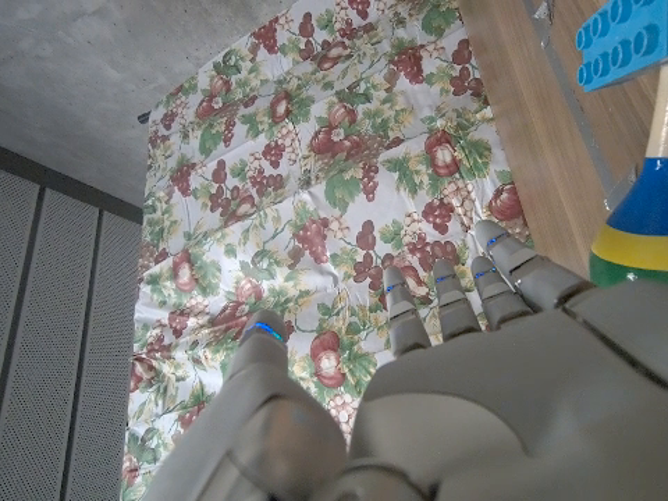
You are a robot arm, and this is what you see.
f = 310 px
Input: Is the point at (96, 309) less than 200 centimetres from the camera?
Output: Yes.
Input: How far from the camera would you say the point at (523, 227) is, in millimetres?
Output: 484
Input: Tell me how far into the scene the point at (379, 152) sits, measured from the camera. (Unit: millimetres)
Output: 631
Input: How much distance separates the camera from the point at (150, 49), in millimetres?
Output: 980
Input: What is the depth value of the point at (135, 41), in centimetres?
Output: 96.0
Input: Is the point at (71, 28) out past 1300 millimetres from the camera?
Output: No.
